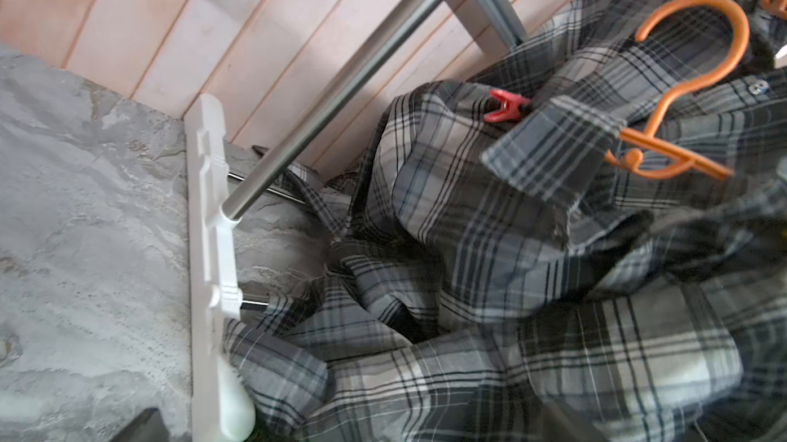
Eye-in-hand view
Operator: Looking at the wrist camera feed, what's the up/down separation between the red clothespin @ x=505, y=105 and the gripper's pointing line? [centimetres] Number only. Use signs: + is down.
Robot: -0.7
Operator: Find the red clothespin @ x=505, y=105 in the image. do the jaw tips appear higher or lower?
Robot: lower
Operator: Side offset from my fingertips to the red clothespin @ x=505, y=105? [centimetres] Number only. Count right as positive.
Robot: 13.8
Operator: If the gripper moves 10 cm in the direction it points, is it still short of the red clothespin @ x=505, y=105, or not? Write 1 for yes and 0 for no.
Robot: 1
